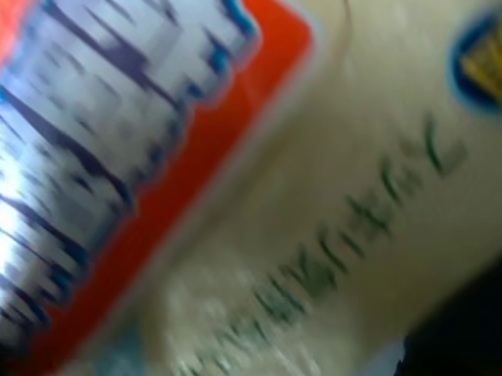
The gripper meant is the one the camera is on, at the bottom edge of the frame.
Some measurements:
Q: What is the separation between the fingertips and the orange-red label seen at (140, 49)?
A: 2.4 in from the fingertips.
